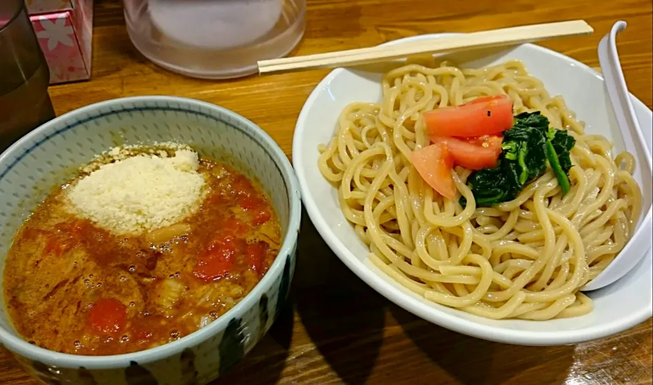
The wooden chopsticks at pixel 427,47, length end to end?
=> 20.4 centimetres
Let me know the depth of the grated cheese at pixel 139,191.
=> 39.5 centimetres
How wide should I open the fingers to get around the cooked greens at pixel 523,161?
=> 4.4 centimetres
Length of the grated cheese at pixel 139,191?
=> 7.0 centimetres
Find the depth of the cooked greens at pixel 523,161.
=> 40.8 centimetres
